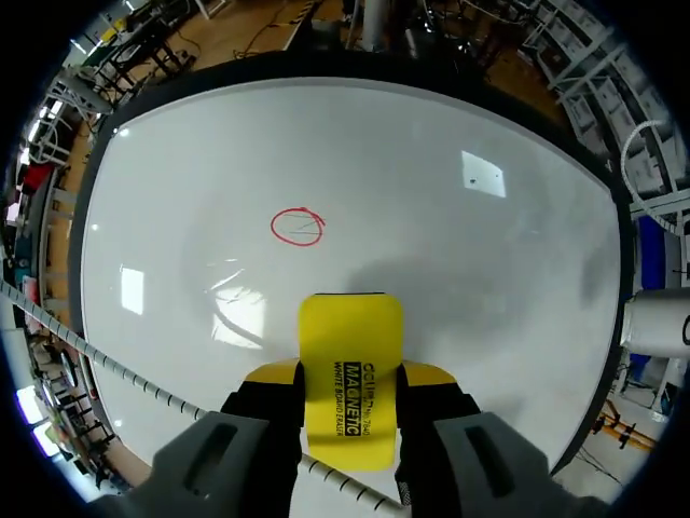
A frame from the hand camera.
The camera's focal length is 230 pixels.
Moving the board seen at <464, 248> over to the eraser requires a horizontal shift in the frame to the left.
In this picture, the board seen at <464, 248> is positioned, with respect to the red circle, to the right.
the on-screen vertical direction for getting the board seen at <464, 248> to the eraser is down
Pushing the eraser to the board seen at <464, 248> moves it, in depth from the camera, farther
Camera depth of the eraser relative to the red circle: closer.
